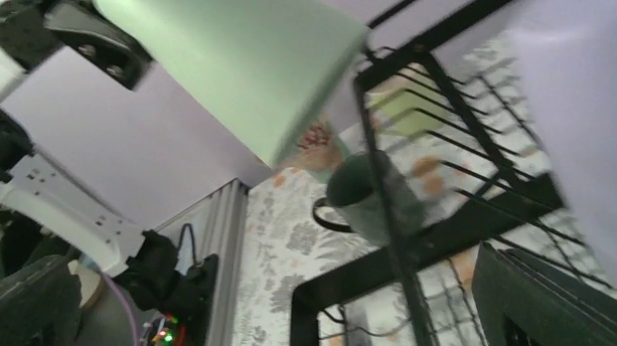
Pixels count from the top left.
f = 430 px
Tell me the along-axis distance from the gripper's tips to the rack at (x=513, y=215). around 25cm
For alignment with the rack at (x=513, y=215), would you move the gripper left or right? right
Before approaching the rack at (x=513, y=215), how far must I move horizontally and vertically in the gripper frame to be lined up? right by 20cm / down by 17cm
